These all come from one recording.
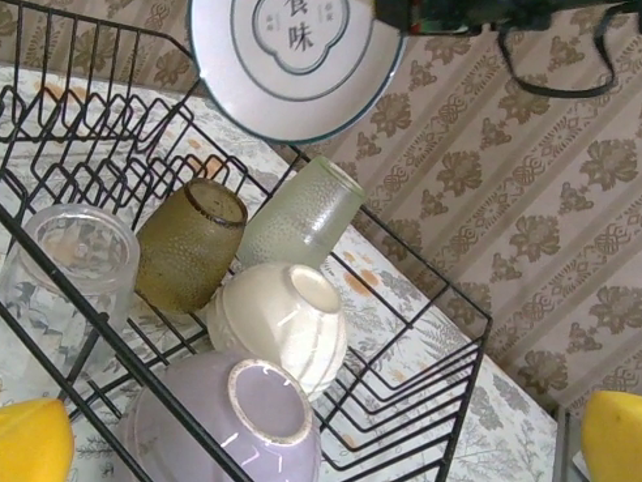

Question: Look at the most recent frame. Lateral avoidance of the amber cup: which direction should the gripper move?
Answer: Right

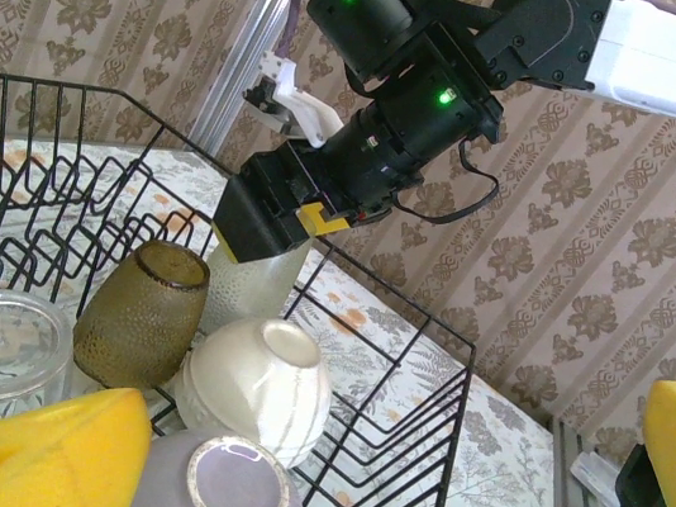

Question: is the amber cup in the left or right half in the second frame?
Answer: Left

